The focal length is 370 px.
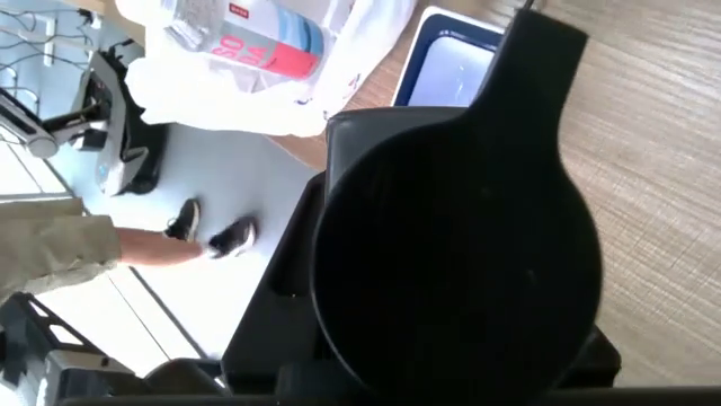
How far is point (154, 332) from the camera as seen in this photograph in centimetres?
187.8

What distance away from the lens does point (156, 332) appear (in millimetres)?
1878

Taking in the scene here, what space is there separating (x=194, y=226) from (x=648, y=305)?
1.787 meters

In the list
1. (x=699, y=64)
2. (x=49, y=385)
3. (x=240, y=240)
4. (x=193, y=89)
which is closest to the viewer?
(x=699, y=64)

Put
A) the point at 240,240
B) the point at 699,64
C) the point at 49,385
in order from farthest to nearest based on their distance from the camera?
1. the point at 240,240
2. the point at 49,385
3. the point at 699,64

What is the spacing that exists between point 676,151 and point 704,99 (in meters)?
0.032

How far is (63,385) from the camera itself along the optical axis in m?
0.506

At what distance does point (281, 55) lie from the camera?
0.298 m

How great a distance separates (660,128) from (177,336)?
6.920 ft

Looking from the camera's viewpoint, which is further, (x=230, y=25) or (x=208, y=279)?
(x=208, y=279)

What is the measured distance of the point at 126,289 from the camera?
2.007 m

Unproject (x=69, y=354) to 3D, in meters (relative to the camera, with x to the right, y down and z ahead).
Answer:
(-0.414, 0.220, 0.516)

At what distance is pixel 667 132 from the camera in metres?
0.227

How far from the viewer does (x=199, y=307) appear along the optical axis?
5.980 ft

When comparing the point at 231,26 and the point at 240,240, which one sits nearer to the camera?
the point at 231,26

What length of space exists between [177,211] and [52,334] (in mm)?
1345

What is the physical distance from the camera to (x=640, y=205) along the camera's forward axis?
9.39 inches

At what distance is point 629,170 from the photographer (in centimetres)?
24.0

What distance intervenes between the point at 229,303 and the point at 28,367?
115.4 cm

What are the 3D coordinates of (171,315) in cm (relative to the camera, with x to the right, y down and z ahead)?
(-100.5, 61.4, 194.8)

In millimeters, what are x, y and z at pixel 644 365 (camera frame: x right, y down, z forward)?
(199, 116, 253)

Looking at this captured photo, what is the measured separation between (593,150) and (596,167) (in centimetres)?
1.2

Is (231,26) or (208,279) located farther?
(208,279)
